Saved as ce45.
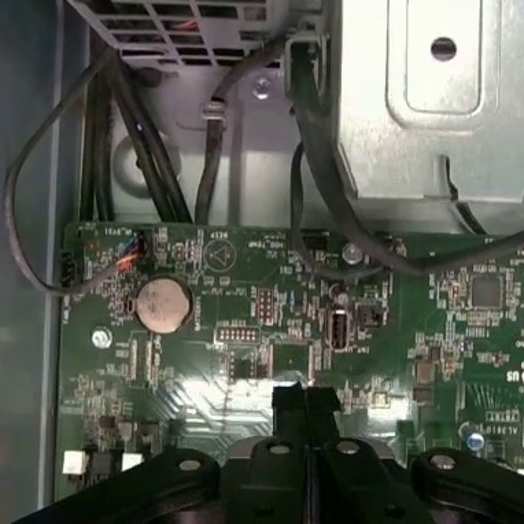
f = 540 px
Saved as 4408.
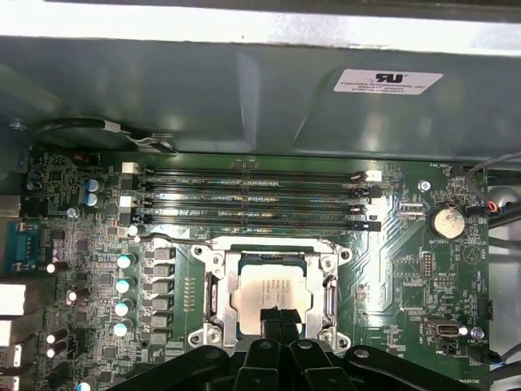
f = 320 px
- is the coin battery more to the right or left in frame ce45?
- Left
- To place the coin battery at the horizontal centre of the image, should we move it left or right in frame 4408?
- Left
